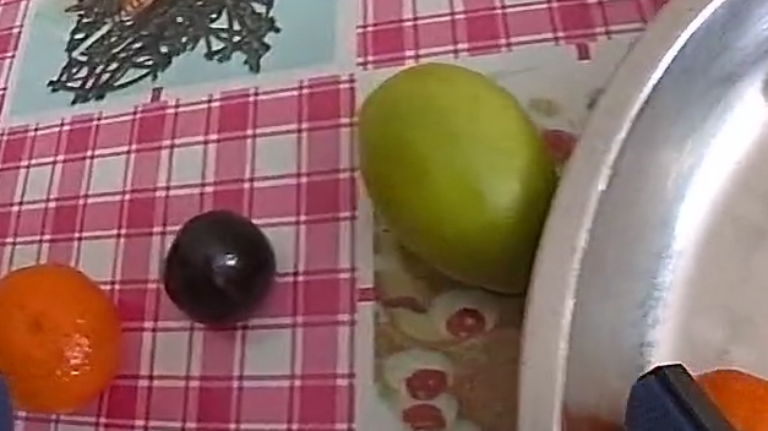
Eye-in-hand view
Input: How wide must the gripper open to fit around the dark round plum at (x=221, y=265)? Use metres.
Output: 0.025 m.
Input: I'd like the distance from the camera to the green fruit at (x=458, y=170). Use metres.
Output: 0.148 m.
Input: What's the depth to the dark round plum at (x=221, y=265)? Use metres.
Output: 0.169 m.
